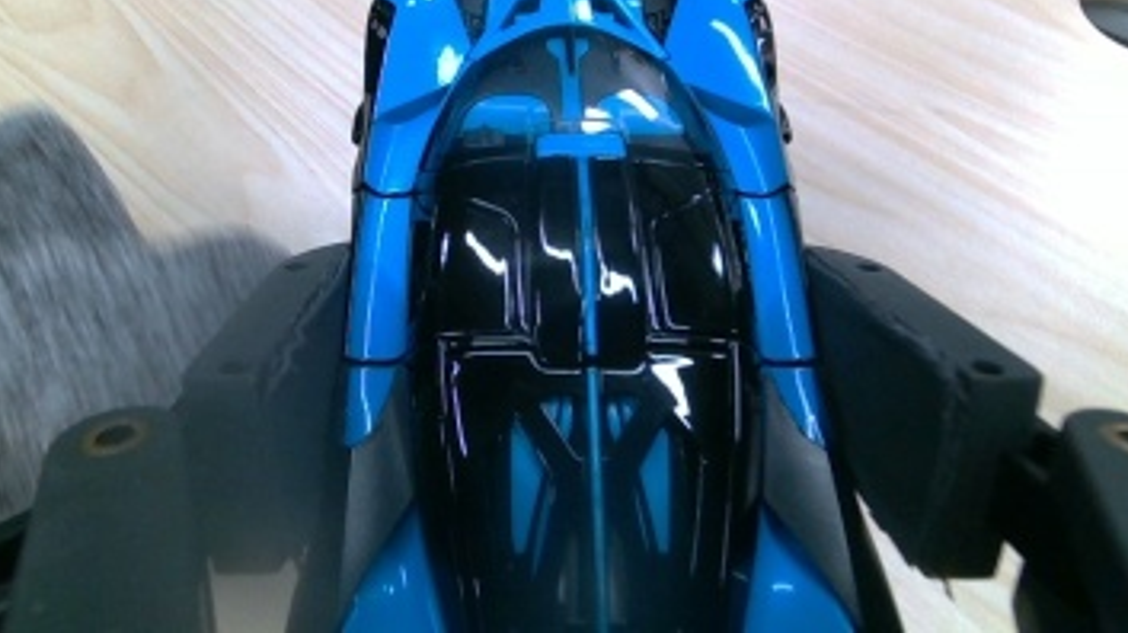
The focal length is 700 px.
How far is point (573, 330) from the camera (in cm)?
7.6
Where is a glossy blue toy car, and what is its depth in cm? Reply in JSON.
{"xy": [583, 359], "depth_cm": 7.5}
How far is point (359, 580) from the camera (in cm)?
6.8
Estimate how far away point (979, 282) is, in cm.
20.3
